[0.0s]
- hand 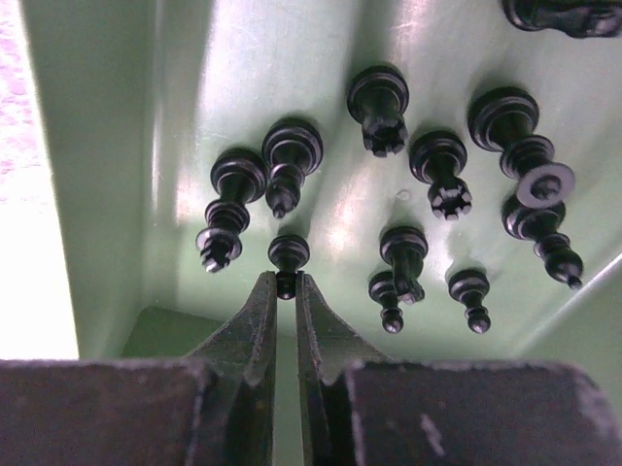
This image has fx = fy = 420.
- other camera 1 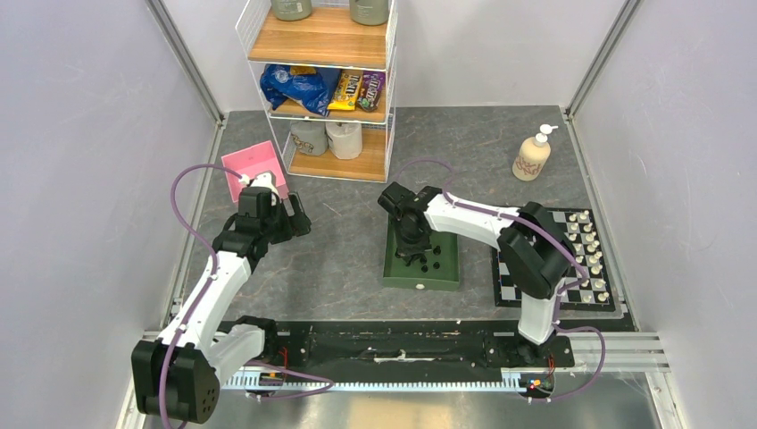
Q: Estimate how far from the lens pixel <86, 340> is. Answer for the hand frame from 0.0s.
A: Pixel <86, 340> appears at a camera distance of 121 mm.
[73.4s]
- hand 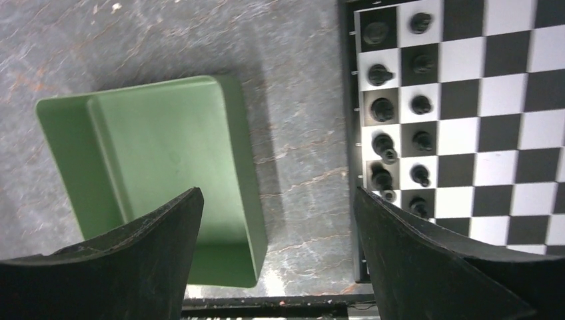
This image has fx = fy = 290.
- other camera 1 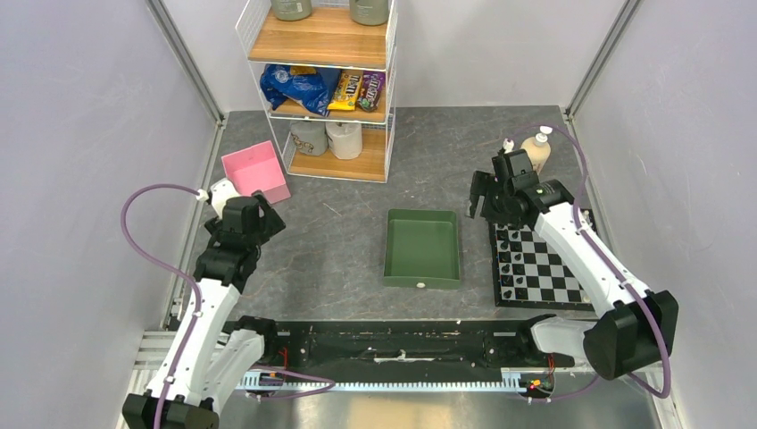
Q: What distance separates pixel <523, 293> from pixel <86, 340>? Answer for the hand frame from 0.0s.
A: Pixel <523, 293> and pixel <86, 340> are 165 mm apart.
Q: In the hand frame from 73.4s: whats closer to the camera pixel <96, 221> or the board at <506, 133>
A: Looking at pixel <96, 221> and the board at <506, 133>, the camera sits closer to the board at <506, 133>.
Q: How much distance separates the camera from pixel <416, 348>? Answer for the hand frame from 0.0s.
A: The camera is separated from pixel <416, 348> by 206 mm.
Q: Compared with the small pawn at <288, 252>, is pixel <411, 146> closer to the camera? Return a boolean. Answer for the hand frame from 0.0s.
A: true
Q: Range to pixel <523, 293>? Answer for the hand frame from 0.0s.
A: Pixel <523, 293> sits 178 mm from the camera.
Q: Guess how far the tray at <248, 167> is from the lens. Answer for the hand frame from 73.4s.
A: Looking through the camera, the tray at <248, 167> is about 280 mm away.
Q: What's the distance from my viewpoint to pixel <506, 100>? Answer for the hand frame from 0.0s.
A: Pixel <506, 100> appears at a camera distance of 119 mm.
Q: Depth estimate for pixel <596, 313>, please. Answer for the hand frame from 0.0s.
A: From the lens, pixel <596, 313> is about 168 mm away.
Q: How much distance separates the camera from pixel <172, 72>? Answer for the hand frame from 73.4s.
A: The distance from the camera to pixel <172, 72> is 288 mm.
